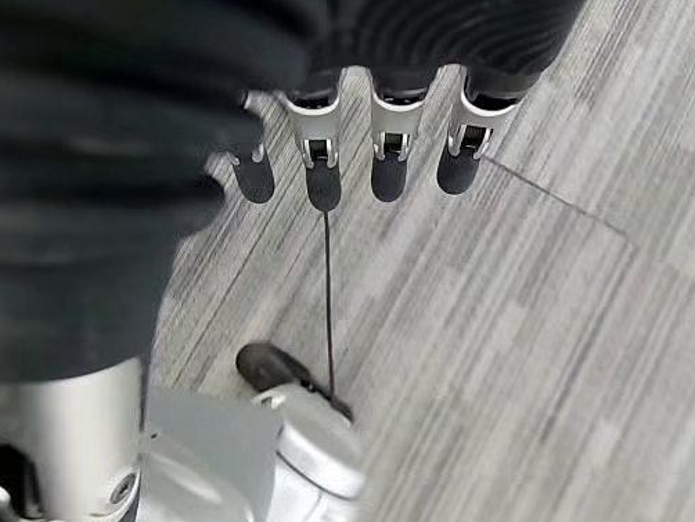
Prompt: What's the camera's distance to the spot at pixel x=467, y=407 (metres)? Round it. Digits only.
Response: 0.64

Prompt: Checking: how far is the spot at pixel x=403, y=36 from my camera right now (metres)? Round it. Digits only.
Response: 0.08

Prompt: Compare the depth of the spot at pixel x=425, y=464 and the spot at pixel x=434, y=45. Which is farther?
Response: spot at pixel x=425, y=464

